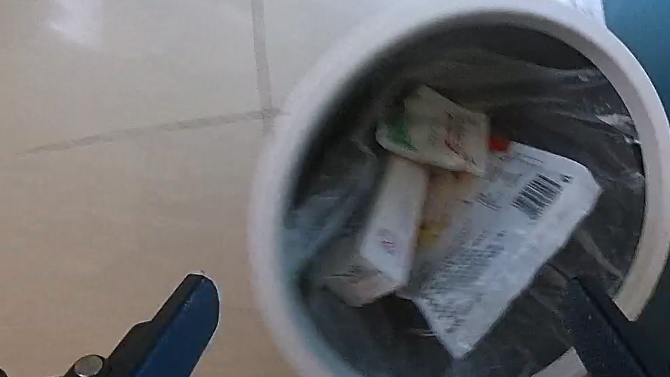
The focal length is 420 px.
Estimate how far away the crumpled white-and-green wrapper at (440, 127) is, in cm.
34.2
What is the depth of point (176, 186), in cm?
42.4
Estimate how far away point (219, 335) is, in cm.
44.7
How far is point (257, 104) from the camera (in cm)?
43.5
